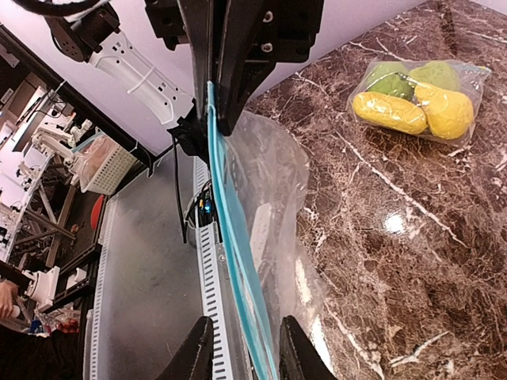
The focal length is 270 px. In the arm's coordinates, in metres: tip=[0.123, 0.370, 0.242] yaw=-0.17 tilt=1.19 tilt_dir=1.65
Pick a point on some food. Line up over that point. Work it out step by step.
Food: at (388, 111)
Going straight down, the gripper lands at: (360, 348)
Offset right in the image ≈ 0.120 m
Offset up in the image ≈ 0.273 m
Image right, in the arm's axes = (cos(yaw), sin(yaw)) = (cos(-0.17), sin(-0.17)) = (0.986, -0.169)
Image up, in the arm's axes = (-sin(yaw), cos(yaw)) = (0.169, 0.986)
Move = offset right · image right + offset up · image up = 0.120 · (0.986, -0.169) + 0.273 · (0.169, 0.986) = (0.164, 0.249) m
Goal = tip + move = (0.123, 0.370) + (0.164, 0.249) = (0.287, 0.619) m
Distance to move = √(0.164² + 0.249²) = 0.298 m
Already lined up (within 0.02 m)? 0.298 ≥ 0.02, so no
